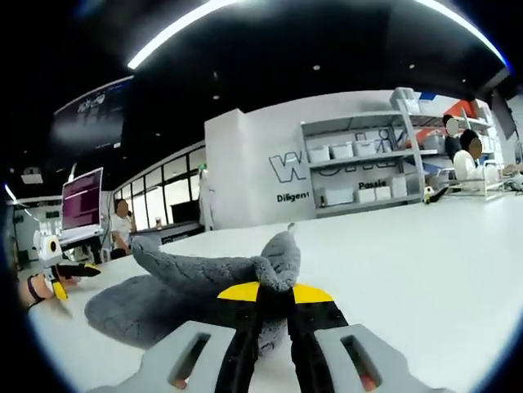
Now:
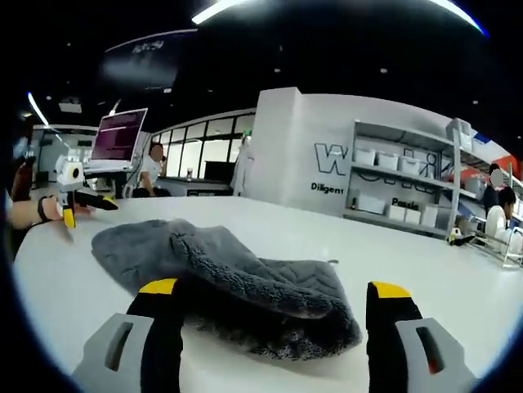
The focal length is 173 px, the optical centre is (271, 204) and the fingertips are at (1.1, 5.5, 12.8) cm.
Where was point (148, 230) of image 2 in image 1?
[133, 287]
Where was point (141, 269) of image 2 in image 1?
[142, 322]
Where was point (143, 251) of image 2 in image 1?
[136, 306]
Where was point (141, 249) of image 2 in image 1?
[133, 305]
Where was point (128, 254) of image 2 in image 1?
[123, 313]
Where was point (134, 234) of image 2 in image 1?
[122, 294]
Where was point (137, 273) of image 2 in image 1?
[140, 327]
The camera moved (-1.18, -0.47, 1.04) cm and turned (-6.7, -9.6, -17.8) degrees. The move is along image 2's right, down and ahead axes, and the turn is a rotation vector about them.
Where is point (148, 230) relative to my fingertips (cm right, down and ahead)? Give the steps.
Match in image 1: (133, 287)
Lens distortion: too large to triangulate
Depth ≈ 24.8 cm
Right of the camera ≈ -21.9 cm
Down from the camera ≈ 4.7 cm
From the fingertips = (right, down, depth) - fingertips = (-21.9, 4.7, 24.8) - (1.1, 5.5, 12.8) = (-23.0, -0.8, 12.0) cm
Would closing now pinch that exact spot? no
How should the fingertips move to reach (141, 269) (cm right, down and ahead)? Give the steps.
Match in image 1: (142, 322)
Lens distortion: too large to triangulate
Depth ≈ 14.3 cm
Right of the camera ≈ -14.6 cm
Down from the camera ≈ 7.3 cm
From the fingertips = (right, down, depth) - fingertips = (-14.6, 7.3, 14.3) - (1.1, 5.5, 12.8) = (-15.7, 1.8, 1.5) cm
Would closing now pinch that exact spot? no
